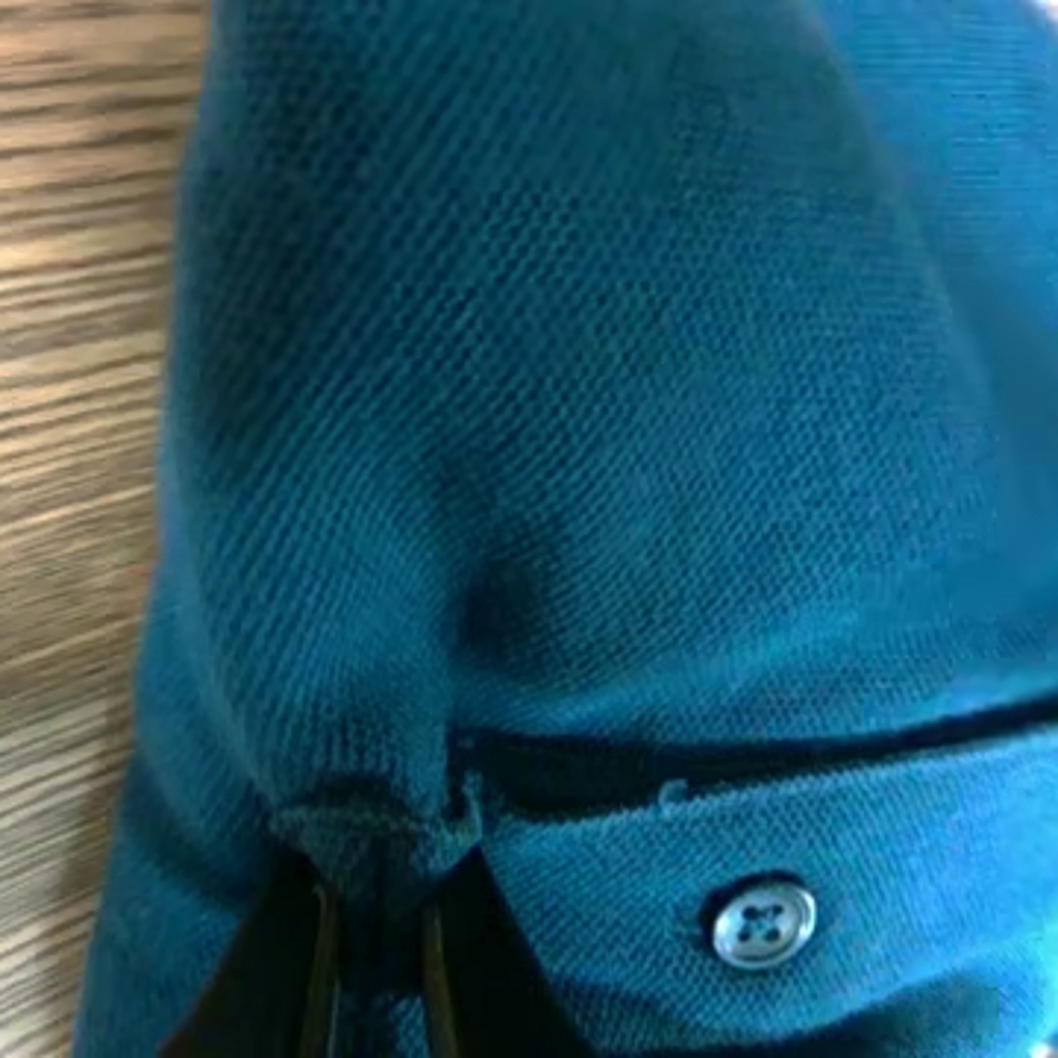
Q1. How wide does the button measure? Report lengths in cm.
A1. 1.2 centimeters

